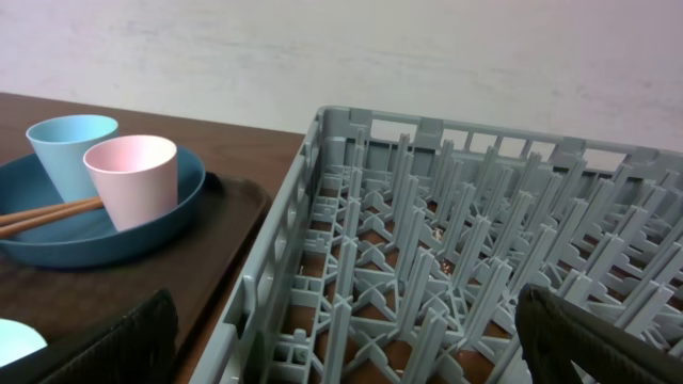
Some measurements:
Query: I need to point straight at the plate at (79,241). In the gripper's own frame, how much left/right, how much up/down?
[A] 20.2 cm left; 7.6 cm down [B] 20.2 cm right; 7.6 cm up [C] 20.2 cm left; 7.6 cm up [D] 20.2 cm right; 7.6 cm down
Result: A
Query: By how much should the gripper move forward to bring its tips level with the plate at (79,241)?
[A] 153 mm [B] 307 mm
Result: A
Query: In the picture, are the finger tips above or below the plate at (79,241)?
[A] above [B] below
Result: B
